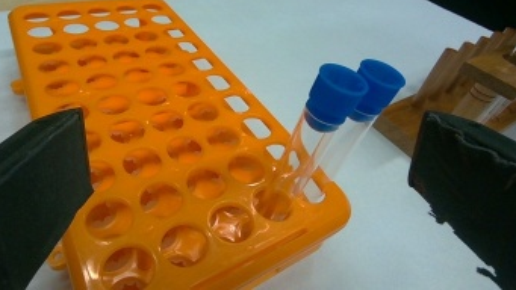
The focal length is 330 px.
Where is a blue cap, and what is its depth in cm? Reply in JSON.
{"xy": [339, 88], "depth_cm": 10.0}
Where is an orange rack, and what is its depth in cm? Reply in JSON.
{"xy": [170, 231], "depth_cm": 13.5}
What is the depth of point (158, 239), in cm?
13.0
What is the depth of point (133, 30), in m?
0.248
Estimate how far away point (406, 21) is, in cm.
49.0
